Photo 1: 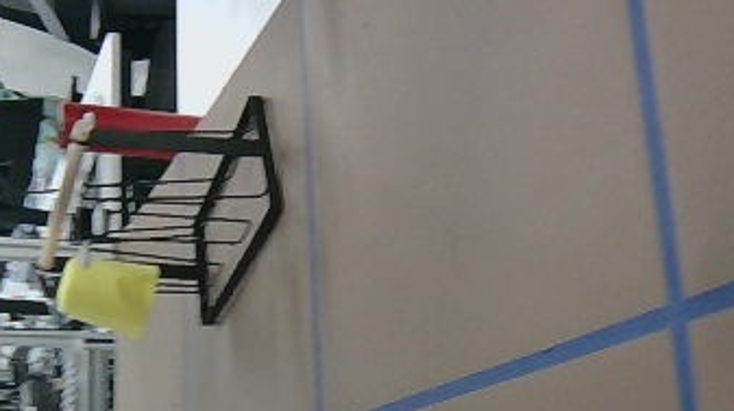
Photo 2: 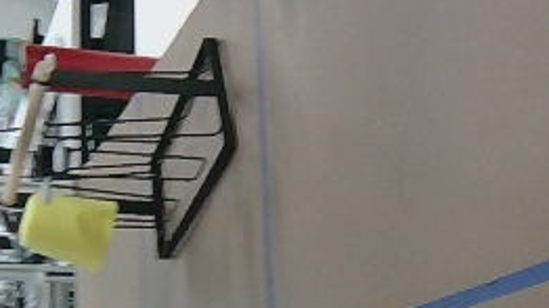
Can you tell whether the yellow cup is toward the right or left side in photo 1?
Left
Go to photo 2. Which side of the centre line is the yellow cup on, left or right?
Left
